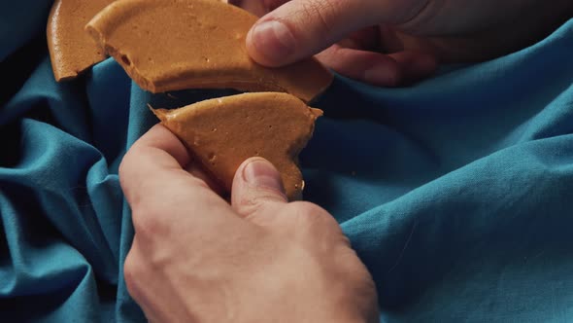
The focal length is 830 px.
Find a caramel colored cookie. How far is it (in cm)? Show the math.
Location: (245, 133)
Opposite edges: (161, 122), (307, 139)
Apparent size = √((307 − 161)² + (139 − 122)²) = 147 px
Actual size ≈ 5.4 cm
Distance = focal length × actual size / apparent size = 830 × 5.4 / 147 = 30.5 cm
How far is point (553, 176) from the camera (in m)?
0.298
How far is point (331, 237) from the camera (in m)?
0.260
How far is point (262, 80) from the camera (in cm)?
32.8
